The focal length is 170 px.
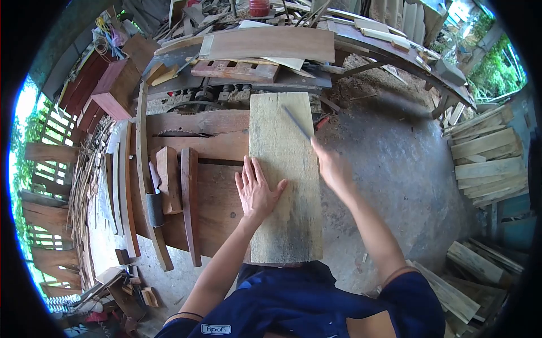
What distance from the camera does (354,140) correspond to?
1.384 metres

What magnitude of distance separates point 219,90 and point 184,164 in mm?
422

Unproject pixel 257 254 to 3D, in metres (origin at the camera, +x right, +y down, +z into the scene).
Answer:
(-0.051, 0.223, 0.423)

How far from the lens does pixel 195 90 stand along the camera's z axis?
26.27 inches

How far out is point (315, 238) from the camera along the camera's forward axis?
0.424m

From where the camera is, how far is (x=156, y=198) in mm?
400

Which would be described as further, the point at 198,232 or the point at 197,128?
the point at 197,128

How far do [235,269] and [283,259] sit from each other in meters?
0.145

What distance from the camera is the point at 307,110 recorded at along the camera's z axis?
510mm

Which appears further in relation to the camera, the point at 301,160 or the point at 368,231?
the point at 301,160

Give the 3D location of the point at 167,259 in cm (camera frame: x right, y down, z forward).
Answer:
(-33.9, 27.8, 41.0)

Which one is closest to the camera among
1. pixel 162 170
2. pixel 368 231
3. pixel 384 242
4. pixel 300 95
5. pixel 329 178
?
pixel 384 242

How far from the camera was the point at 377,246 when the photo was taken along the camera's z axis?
0.964 ft

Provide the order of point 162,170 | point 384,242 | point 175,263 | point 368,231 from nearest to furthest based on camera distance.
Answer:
point 384,242 → point 368,231 → point 162,170 → point 175,263

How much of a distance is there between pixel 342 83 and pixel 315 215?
150.2 centimetres

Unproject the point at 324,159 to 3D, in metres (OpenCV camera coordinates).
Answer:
(0.119, -0.028, 0.415)

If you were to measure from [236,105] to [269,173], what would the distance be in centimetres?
38.8

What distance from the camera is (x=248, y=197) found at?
43.1cm

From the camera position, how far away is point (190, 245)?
416 millimetres

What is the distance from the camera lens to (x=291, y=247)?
16.58 inches

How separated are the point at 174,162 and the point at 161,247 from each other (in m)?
0.275

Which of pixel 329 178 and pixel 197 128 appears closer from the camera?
pixel 329 178

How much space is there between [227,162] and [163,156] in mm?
211
